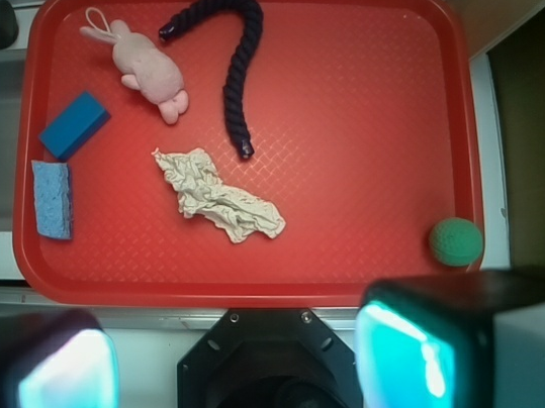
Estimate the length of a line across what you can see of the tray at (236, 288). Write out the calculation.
Actual size: about 40.7 cm
Edges: (19, 141), (475, 141)
Apparent size = 475 - 19 = 456 px
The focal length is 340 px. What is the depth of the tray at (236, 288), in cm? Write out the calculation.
Distance from the camera = focal length * actual size / apparent size = 340 * 40.7 / 456 = 30.3 cm
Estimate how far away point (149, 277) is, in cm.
28.9
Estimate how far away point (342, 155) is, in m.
0.301
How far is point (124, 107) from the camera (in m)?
0.301
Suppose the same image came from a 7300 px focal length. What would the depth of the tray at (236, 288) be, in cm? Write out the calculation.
Distance from the camera = focal length * actual size / apparent size = 7300 * 40.7 / 456 = 651.6 cm
